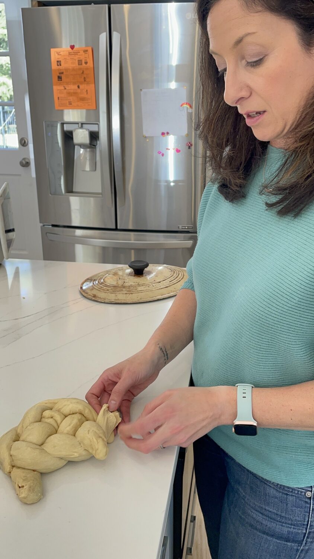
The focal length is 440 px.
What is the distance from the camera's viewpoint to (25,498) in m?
0.53

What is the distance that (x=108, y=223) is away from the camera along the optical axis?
7.69 ft

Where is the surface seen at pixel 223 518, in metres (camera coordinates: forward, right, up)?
(0.82, 0.12, -0.45)

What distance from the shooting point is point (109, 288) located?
1.22 metres

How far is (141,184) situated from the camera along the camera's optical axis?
224cm

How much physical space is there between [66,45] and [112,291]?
1524 millimetres

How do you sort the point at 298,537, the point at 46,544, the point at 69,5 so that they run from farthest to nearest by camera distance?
the point at 69,5 → the point at 298,537 → the point at 46,544

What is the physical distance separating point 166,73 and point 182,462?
182 centimetres

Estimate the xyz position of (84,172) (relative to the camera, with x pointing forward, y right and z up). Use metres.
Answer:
(2.35, -0.39, 0.57)

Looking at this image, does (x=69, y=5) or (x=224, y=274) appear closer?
(x=224, y=274)

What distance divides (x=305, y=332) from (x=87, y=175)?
1935 mm

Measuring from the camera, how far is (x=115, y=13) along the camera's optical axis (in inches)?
79.4

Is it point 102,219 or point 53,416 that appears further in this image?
point 102,219

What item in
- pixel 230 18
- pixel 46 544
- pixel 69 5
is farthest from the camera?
pixel 69 5

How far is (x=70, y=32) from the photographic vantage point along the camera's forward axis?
2.10m

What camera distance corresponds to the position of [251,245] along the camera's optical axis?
0.69 meters

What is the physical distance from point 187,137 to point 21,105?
3.82 ft

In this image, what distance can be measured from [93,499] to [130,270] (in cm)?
86

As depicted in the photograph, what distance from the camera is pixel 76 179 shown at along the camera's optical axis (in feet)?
7.81

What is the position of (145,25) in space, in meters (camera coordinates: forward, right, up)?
(2.02, -0.05, 1.16)

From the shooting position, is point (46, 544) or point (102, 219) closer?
point (46, 544)

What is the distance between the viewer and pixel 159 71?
81.8 inches

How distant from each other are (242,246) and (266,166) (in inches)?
5.8
